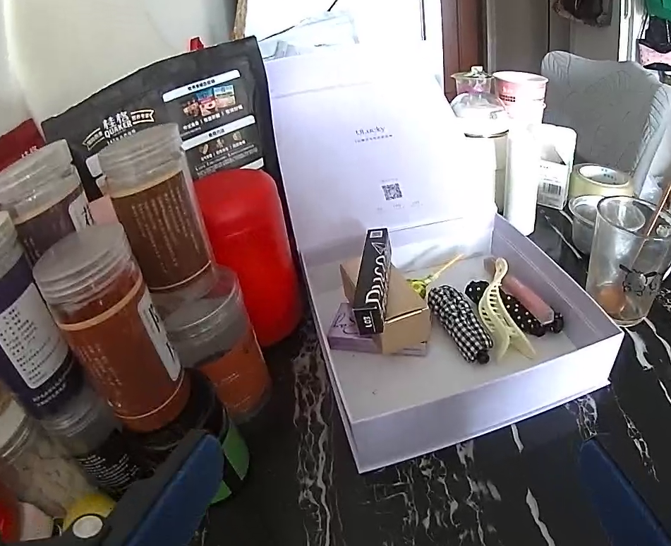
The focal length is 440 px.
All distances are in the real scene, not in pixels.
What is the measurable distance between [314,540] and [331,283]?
27.2 cm

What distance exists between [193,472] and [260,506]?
217 millimetres

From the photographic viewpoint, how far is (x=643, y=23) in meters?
1.375

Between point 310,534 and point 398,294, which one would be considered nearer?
point 310,534

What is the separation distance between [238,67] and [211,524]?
0.426m

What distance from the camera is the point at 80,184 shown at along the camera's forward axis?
0.242m

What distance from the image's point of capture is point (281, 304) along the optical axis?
1.305 ft

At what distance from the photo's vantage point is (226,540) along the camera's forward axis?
0.254 metres

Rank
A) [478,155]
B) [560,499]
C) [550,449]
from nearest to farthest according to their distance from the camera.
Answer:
[560,499], [550,449], [478,155]

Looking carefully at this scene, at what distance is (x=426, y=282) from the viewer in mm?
424

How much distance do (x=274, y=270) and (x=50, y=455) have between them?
0.249 metres

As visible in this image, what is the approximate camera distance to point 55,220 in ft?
0.723

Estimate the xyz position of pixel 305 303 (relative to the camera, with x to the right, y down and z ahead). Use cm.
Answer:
(-3.2, 3.2, 45.9)

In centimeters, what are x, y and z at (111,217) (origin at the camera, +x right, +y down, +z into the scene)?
(-16.6, -4.3, 28.9)

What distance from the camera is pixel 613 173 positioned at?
1.845 feet

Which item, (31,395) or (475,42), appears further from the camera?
(475,42)

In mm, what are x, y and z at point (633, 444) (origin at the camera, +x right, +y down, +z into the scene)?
(224, 129, 254)

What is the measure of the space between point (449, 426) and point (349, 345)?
0.131m

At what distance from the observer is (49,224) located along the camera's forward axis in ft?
0.715

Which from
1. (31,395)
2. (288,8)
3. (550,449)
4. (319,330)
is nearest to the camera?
(31,395)

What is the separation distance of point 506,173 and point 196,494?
0.504 m

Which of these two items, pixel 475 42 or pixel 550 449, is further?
pixel 475 42

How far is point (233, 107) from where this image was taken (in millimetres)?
428
